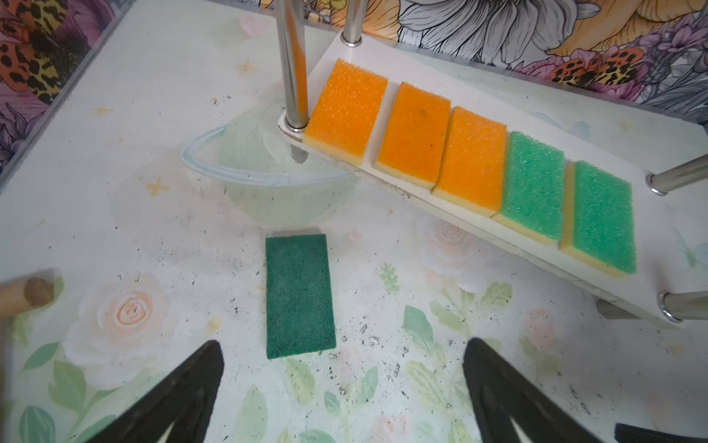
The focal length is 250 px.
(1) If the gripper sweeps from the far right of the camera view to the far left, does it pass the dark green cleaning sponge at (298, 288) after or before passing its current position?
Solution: after
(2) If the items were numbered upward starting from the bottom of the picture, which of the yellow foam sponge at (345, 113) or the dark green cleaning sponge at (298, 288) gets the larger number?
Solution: the yellow foam sponge
